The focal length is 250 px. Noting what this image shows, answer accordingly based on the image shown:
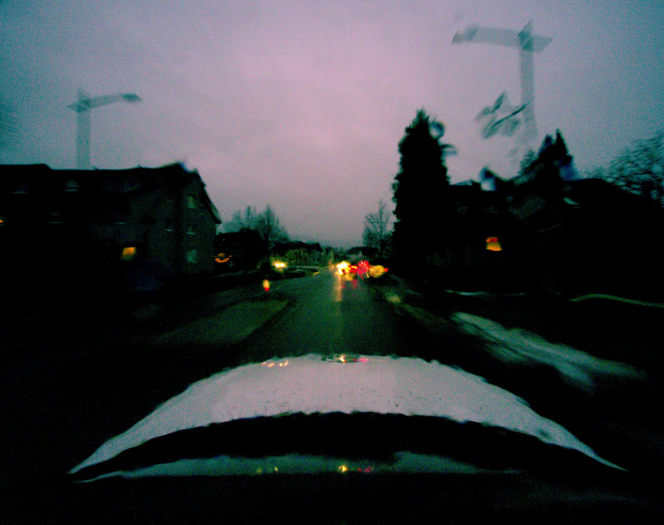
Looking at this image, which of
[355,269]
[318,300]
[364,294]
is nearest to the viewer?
[318,300]

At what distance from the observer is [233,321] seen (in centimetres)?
649

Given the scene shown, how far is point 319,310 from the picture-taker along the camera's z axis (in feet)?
25.7

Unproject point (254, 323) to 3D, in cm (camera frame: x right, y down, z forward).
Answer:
(-207, 155, 624)

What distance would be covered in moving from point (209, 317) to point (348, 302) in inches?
181

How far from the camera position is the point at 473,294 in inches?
411

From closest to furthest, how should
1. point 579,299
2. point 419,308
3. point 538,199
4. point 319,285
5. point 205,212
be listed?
point 579,299 < point 419,308 < point 319,285 < point 538,199 < point 205,212

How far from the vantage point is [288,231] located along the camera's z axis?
33.0m

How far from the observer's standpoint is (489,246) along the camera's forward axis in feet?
55.3

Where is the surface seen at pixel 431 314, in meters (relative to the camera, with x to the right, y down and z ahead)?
(2.63, 1.46, 6.91)

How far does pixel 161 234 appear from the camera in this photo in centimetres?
2193

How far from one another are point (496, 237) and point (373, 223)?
9743mm

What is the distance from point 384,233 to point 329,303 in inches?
410

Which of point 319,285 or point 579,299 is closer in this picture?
point 579,299

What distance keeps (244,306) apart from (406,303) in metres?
5.61

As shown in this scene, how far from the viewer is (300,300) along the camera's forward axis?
10.0 m

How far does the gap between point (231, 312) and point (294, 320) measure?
7.51 ft

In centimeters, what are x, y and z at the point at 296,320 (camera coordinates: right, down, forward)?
(-108, 159, 674)

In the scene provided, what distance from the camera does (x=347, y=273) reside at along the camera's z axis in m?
26.6

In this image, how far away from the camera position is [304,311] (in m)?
7.75

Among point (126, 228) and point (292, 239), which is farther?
point (292, 239)

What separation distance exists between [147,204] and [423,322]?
23.5 metres

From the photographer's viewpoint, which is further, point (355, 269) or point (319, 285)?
point (355, 269)
